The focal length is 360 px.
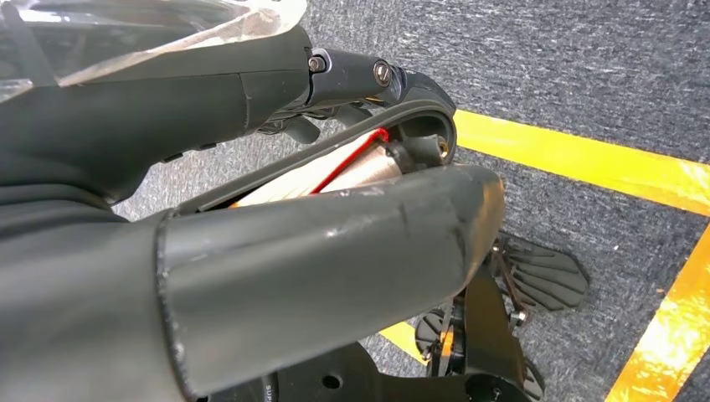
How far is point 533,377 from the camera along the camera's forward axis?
632 millimetres
